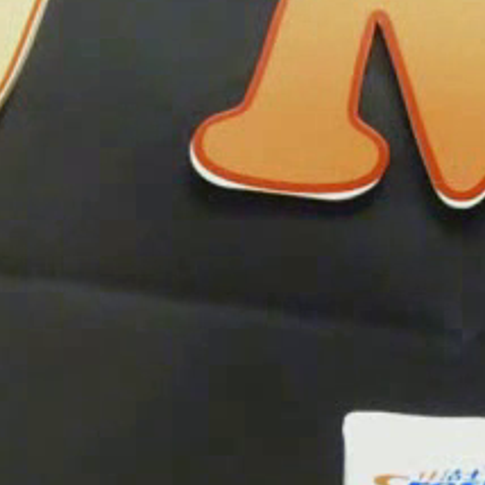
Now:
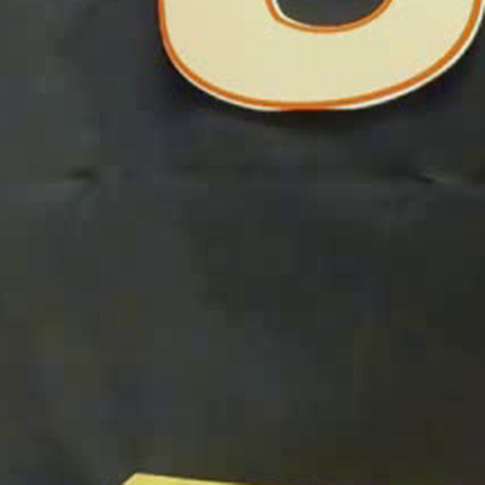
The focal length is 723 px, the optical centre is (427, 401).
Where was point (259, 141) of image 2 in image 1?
out of view
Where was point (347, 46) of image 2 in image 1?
out of view
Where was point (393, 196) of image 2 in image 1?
out of view
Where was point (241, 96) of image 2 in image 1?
out of view
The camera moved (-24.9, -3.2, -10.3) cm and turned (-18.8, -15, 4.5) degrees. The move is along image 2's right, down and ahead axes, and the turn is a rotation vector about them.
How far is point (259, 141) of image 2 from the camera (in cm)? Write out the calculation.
In image 1: out of view, so can't triangulate
Depth: about 54.8 cm
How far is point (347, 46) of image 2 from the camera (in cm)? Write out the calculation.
In image 1: out of view, so can't triangulate
Depth: about 50.0 cm
